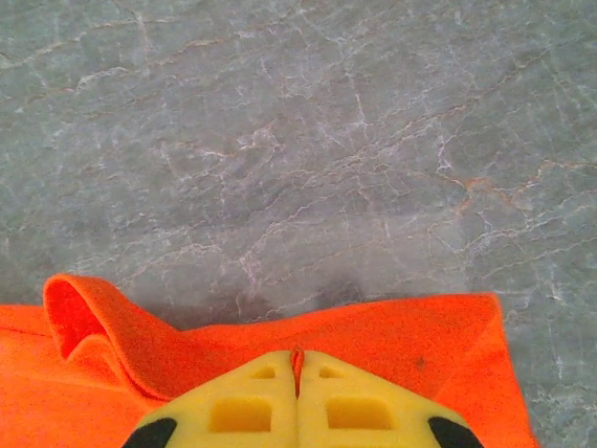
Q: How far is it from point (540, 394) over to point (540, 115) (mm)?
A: 171 mm
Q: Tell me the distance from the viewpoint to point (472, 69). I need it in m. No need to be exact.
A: 0.27 m
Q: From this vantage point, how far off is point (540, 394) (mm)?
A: 234 mm
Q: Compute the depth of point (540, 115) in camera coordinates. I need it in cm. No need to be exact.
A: 26 cm
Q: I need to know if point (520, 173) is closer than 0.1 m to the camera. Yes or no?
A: no
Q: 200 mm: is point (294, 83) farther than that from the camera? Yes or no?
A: yes
